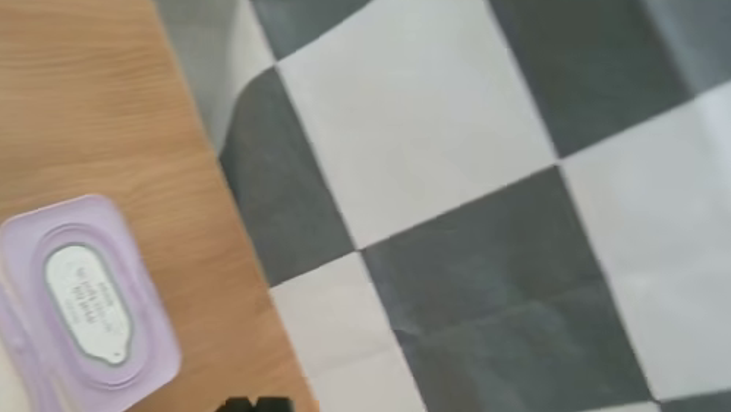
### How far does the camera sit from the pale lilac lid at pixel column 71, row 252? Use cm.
Depth: 29.2 centimeters.

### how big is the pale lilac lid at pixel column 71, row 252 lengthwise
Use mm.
I make the pale lilac lid at pixel column 71, row 252 about 110 millimeters.

